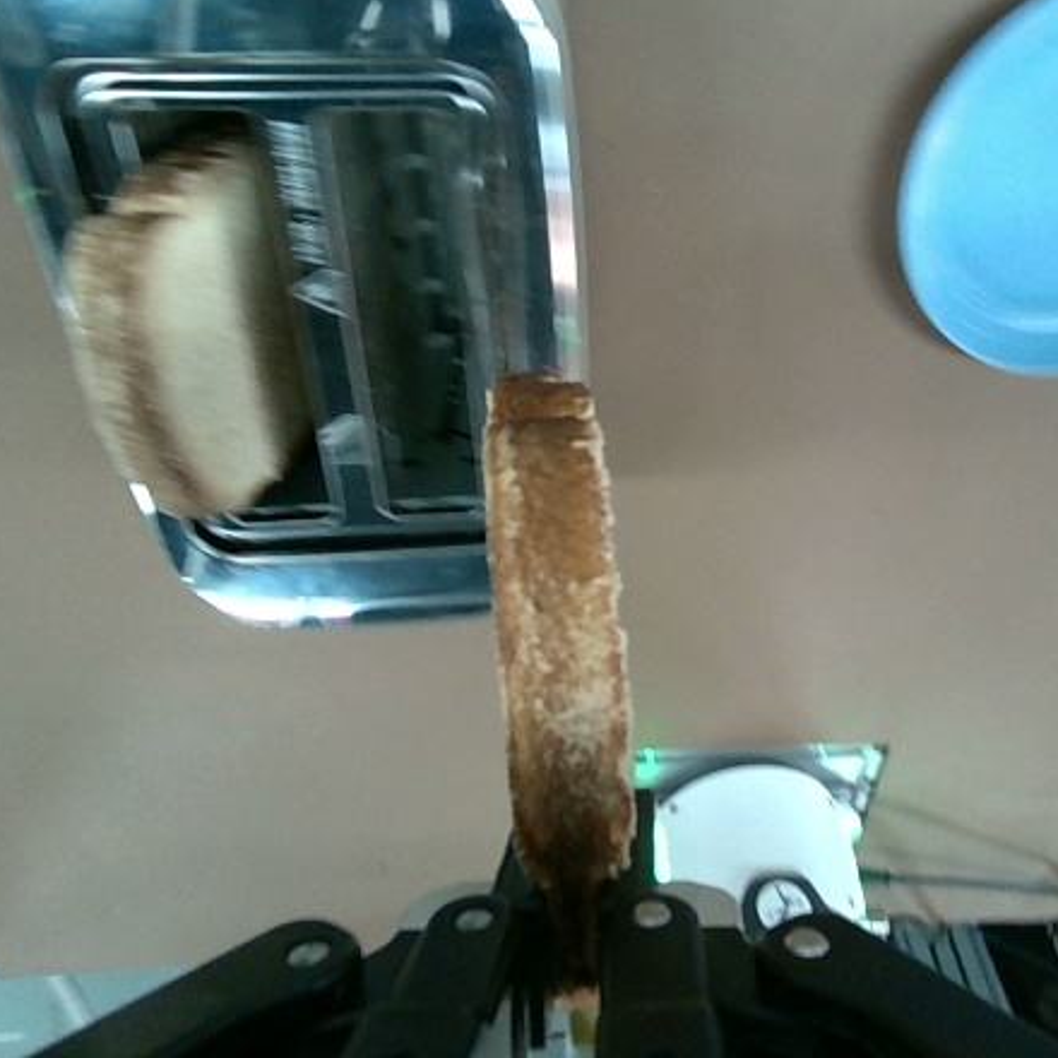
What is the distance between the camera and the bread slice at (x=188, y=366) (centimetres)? 25.4 centimetres, roughly.
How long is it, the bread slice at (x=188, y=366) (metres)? It's about 0.102 metres long.
